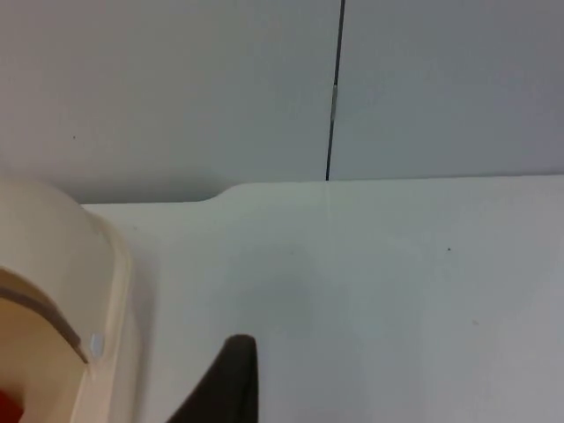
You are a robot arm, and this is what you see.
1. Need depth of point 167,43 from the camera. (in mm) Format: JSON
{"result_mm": 509}
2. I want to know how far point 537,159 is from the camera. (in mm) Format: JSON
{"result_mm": 646}
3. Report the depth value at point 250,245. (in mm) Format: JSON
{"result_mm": 599}
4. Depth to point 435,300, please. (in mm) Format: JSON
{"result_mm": 551}
